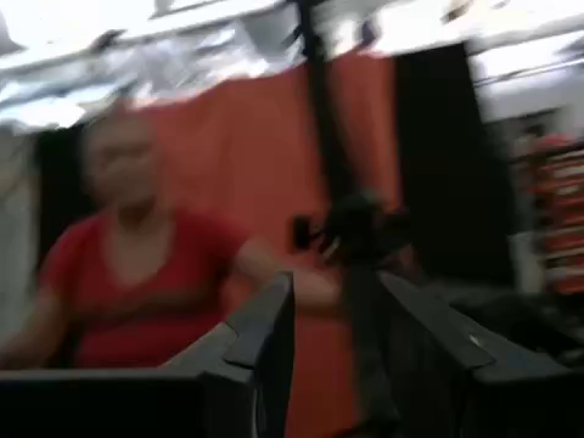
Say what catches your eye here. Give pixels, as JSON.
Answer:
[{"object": "person", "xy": [135, 280]}]

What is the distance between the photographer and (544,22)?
2.94 metres

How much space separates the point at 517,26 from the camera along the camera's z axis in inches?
116.12

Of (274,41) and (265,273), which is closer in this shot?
(265,273)

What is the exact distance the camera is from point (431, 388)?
6.9 cm

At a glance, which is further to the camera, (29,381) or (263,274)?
(263,274)

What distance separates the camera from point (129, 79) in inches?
118.07

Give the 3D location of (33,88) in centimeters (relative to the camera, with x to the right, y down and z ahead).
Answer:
(-194.7, -98.4, 297.0)

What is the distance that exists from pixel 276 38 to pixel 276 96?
2.41 meters

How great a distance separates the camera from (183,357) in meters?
0.06

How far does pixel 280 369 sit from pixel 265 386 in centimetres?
1.4

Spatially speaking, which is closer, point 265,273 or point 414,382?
point 414,382

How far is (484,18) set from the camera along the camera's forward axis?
2955mm

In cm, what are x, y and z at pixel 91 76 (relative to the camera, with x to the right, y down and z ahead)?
(-151.7, -108.3, 299.2)

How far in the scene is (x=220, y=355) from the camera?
0.06 metres

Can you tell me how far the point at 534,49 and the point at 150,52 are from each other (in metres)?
2.92

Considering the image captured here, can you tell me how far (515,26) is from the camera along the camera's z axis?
2949mm

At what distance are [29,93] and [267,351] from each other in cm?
364.1
